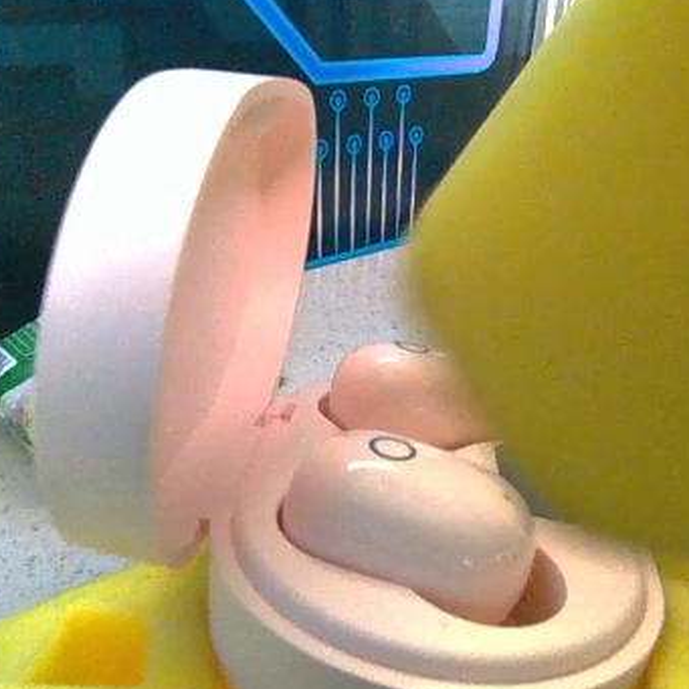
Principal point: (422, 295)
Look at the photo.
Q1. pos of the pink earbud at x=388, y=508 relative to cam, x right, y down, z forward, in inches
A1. (-0.1, 0.6, 2.3)

